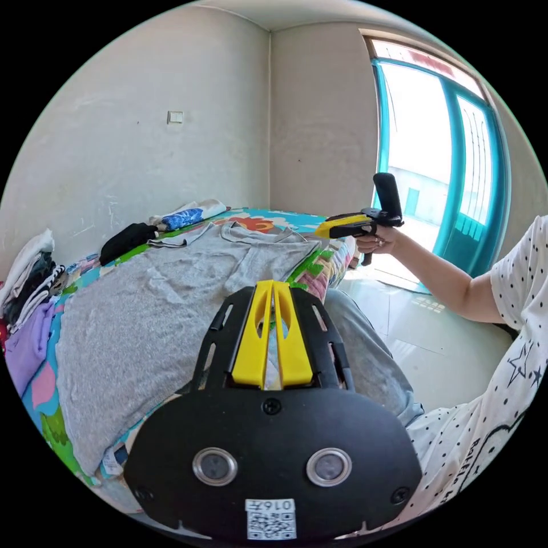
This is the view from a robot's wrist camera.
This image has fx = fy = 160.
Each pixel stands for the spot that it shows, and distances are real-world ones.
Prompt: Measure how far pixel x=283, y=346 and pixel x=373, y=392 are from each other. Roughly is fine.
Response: 0.33 m.

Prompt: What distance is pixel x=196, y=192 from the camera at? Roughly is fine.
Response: 1.03 m.

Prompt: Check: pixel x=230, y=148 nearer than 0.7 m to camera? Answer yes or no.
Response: No.

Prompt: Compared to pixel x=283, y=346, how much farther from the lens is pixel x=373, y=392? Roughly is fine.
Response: 0.17 m.

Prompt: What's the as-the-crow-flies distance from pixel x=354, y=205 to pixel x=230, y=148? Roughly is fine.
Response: 1.27 m.

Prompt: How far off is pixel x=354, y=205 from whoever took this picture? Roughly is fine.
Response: 1.37 m.

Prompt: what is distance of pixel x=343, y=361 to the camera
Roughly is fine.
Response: 0.07 m.

